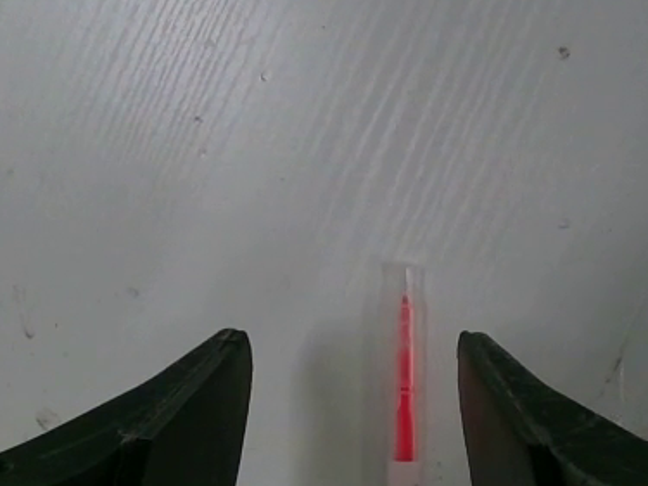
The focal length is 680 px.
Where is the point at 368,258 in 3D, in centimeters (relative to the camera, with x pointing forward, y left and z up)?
(18.5, -1.3, -0.4)

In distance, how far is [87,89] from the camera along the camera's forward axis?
0.19m

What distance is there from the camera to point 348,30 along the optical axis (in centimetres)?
18.0

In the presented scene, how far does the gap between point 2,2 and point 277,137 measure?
8.1 centimetres

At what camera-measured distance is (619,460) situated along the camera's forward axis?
7.4 cm

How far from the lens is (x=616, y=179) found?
0.18 m

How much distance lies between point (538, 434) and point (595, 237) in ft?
0.36

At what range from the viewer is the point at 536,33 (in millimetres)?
175

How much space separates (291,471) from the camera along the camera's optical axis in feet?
0.63

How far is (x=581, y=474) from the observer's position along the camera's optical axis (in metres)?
0.07

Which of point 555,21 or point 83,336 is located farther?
point 83,336

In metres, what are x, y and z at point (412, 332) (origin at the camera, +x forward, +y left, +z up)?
(0.186, -0.025, -0.025)

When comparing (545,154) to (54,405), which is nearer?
(545,154)

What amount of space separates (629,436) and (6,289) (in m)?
0.17

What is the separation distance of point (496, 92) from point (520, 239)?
0.131ft

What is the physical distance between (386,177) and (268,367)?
2.45 inches

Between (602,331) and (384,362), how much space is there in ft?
0.20

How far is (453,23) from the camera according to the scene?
177 millimetres

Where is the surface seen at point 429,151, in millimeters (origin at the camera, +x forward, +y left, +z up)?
(181, -29, 24)

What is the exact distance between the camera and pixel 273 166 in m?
0.19
